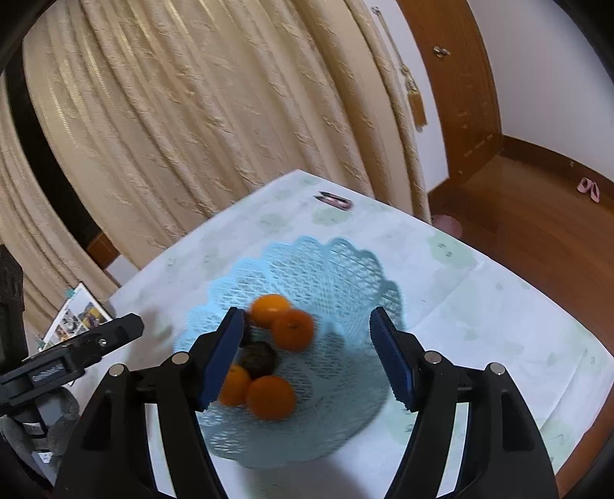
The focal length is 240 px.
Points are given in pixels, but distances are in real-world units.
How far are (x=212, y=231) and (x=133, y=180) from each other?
0.315 m

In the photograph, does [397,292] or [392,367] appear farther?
[397,292]

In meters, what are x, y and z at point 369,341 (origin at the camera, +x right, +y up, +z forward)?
(0.053, -0.072, 0.175)

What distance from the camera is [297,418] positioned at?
0.509 feet

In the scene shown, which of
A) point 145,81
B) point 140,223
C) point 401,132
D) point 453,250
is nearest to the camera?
point 453,250

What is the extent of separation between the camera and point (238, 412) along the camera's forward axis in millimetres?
165

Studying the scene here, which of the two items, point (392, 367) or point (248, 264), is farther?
point (248, 264)

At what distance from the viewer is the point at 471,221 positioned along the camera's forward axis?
114.6 centimetres

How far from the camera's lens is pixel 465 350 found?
14.3 centimetres

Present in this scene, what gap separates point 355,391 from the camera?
0.493 feet

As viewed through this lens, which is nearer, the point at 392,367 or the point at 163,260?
the point at 392,367

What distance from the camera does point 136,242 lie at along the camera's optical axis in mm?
671

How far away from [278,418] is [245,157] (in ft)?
2.199

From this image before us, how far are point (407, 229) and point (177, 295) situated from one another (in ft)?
1.300

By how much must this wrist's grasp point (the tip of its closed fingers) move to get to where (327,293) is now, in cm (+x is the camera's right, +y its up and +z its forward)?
(2.2, -0.6, 10.7)

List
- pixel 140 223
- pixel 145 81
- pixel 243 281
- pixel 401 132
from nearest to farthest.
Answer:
pixel 243 281
pixel 145 81
pixel 140 223
pixel 401 132

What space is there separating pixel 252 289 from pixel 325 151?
2.242 ft

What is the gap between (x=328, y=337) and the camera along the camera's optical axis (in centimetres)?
20.9

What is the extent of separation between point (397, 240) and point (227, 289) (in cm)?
20.6

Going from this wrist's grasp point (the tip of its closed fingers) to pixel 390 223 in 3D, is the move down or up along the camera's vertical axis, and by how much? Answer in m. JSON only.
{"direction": "up", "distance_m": 0.073}

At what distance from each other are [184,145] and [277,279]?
64.1cm

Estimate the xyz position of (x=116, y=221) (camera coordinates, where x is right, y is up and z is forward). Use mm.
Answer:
(-625, 101, 599)

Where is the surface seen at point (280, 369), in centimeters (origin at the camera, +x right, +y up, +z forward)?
(-2.2, -10.9, 20.0)

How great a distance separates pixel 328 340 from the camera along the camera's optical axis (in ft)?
0.678

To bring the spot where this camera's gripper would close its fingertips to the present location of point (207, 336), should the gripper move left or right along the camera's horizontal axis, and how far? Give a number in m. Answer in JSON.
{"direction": "left", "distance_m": 0.042}

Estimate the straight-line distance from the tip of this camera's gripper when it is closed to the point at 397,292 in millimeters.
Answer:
67

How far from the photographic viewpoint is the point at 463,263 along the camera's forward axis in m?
0.200
